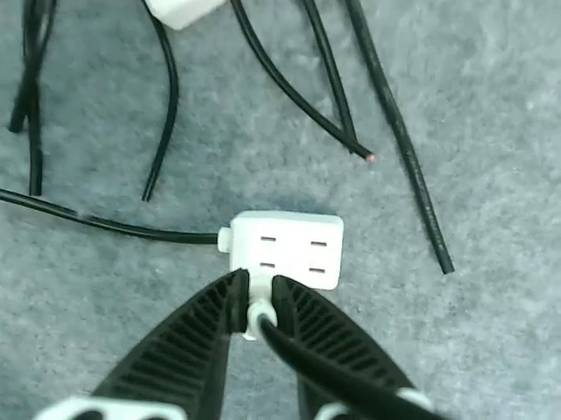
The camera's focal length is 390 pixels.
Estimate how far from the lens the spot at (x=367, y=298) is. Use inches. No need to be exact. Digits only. 7
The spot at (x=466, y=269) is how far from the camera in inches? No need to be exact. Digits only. 7
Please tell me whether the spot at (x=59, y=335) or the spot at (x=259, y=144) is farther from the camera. spot at (x=59, y=335)
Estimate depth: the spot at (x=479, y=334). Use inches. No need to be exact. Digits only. 7
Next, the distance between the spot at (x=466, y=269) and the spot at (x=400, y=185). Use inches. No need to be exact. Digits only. 2
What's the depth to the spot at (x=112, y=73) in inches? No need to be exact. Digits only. 7
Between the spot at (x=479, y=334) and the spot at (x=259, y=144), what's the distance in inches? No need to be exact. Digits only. 5
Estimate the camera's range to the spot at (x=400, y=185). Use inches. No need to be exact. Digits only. 7
